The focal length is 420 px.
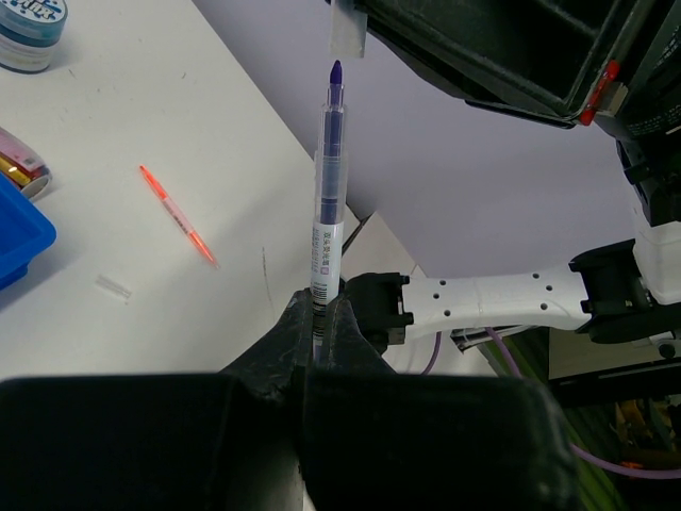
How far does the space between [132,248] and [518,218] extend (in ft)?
1.842

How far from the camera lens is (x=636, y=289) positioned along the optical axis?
395 millimetres

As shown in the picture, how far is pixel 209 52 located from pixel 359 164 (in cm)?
29.3

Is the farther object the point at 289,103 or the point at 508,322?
the point at 289,103

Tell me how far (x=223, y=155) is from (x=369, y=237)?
0.925ft

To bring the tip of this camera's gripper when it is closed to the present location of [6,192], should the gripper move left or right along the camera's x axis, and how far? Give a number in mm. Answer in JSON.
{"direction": "left", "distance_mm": 232}

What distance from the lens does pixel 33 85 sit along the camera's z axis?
42.1cm

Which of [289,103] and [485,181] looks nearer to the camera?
[485,181]

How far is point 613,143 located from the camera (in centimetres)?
56.4

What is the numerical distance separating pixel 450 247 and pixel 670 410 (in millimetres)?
4331

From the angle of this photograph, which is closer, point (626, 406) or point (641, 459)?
point (641, 459)

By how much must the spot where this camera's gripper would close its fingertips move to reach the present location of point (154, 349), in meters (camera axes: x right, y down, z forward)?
(-0.177, 0.072, 0.260)

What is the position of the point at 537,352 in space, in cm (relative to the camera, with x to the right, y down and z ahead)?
(150.7, 71.4, 317.4)

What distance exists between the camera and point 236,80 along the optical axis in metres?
0.647

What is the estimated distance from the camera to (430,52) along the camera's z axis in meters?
0.120

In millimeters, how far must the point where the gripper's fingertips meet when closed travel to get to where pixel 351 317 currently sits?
32

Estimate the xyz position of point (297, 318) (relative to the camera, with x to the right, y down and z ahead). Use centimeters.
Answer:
(-1.2, 1.7, 11.6)

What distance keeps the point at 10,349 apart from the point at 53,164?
0.601 feet

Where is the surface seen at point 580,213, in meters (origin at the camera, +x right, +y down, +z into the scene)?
(0.365, -0.070, 0.631)

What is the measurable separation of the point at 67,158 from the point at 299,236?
301mm

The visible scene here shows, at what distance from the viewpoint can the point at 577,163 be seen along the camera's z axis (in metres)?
0.595

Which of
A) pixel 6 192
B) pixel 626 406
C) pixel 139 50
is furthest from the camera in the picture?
pixel 626 406

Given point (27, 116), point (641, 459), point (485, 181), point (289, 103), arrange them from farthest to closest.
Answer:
point (641, 459)
point (289, 103)
point (485, 181)
point (27, 116)

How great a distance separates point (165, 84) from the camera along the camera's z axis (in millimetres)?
543

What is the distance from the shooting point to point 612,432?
11.910 feet

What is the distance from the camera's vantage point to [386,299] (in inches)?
18.13

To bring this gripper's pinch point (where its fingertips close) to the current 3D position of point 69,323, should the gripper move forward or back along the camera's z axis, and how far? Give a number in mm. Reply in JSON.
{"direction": "forward", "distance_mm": 217}
